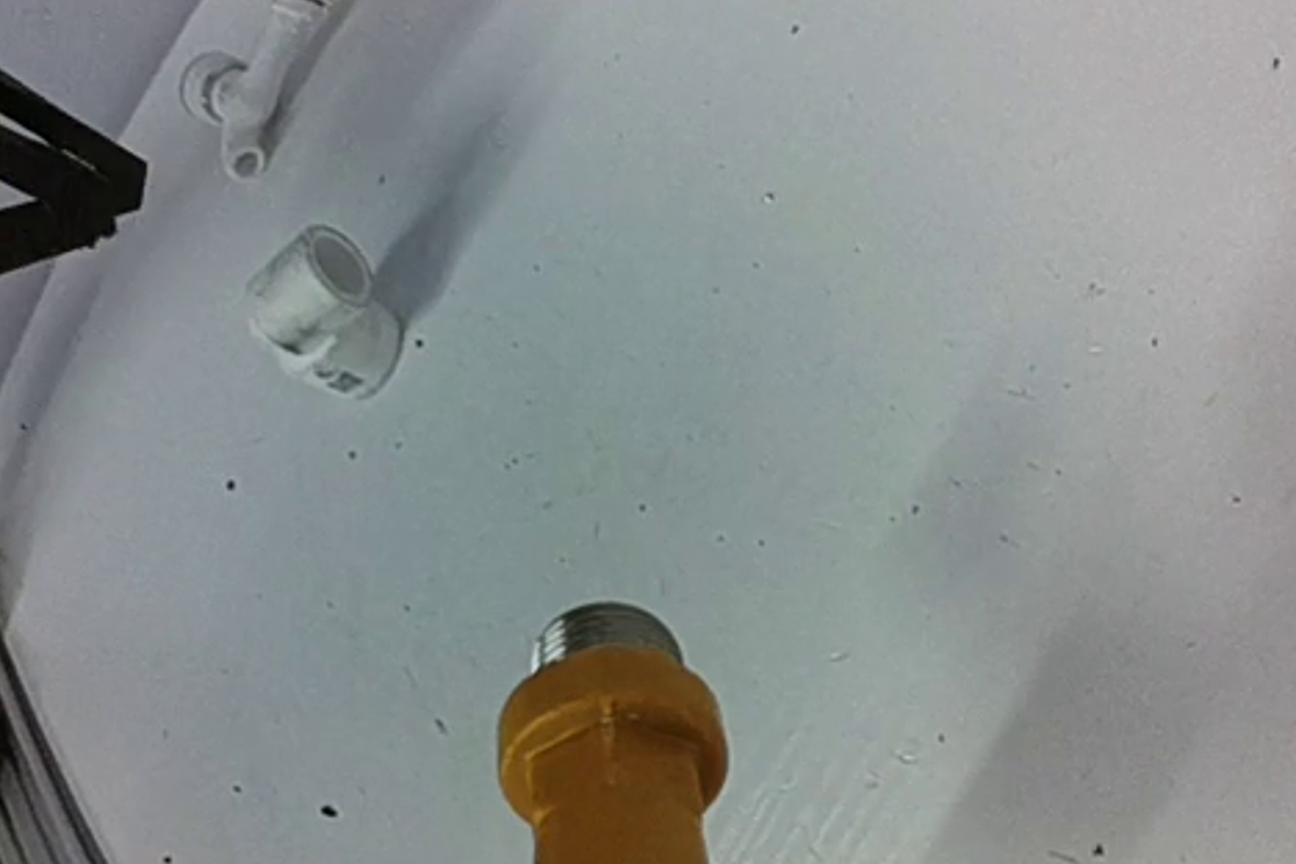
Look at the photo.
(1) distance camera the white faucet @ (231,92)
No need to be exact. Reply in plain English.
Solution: It's about 0.43 m away.
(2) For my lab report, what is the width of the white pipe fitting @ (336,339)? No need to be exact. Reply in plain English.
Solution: Around 0.04 m, I'd say.
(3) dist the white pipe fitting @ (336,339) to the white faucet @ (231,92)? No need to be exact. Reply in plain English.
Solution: roughly 0.21 m
